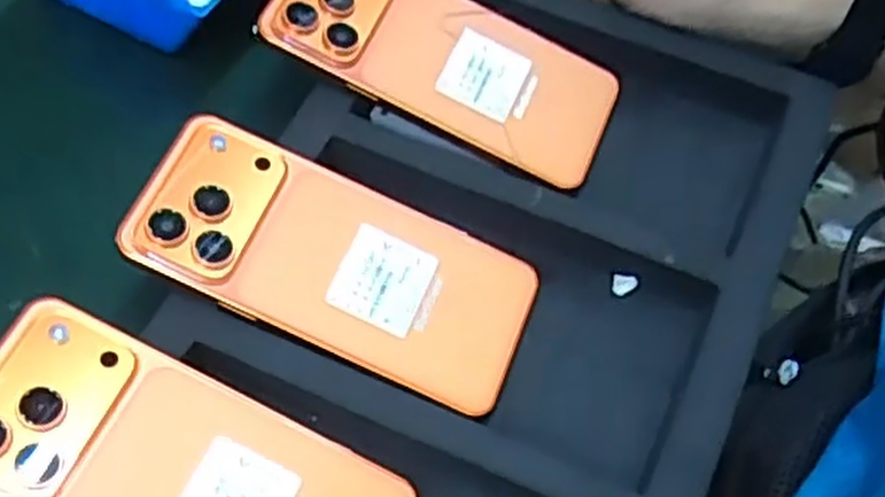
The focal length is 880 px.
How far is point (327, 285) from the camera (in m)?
0.355
